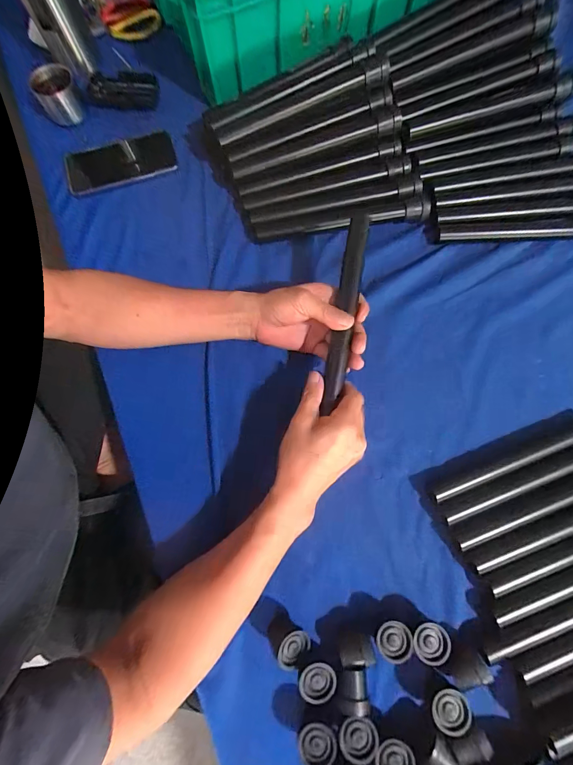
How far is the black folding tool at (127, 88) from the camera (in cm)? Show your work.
Edge pixels: (86, 88), (159, 92)
True size across the line of sight ≈ 11.8 cm
Size in the image = sqrt((159 - 86)^2 + (92 - 88)^2) = 73 px
Focal length ≈ 340 px
Distance = focal length * true size / size in the image = 340 * 11.8 / 73 = 55.0 cm
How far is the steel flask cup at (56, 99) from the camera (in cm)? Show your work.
Edge pixels: (46, 64), (68, 127)
True size across the line of sight ≈ 10.1 cm
Size in the image = sqrt((68 - 46)^2 + (127 - 64)^2) = 67 px
Distance = focal length * true size / size in the image = 340 * 10.1 / 67 = 51.3 cm
